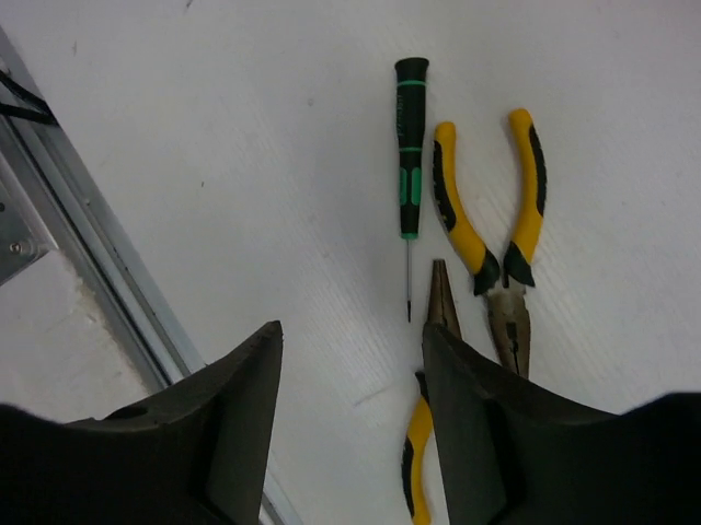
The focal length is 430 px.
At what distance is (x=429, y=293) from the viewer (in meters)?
0.252

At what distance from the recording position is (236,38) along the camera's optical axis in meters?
0.253

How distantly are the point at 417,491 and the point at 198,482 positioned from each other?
0.217 meters

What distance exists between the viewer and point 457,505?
0.101 m

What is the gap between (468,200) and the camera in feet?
0.804

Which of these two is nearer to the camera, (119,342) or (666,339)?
(666,339)

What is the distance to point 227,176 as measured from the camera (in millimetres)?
263

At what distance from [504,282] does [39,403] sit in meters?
0.311

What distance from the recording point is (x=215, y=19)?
10.00 inches

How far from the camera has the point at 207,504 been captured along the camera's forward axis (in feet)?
0.250

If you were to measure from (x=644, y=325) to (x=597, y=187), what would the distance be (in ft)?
0.269

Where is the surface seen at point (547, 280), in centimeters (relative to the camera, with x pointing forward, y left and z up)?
(24.4, -10.9, -0.9)

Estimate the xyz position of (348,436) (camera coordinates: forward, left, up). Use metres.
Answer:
(0.268, 0.004, -0.107)

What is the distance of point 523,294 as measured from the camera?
236 mm

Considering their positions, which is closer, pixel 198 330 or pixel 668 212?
pixel 668 212

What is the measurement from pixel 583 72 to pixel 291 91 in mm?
162

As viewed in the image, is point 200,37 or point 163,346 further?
point 163,346

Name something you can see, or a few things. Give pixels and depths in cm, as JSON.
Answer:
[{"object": "white tabletop", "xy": [274, 164], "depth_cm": 25.8}]
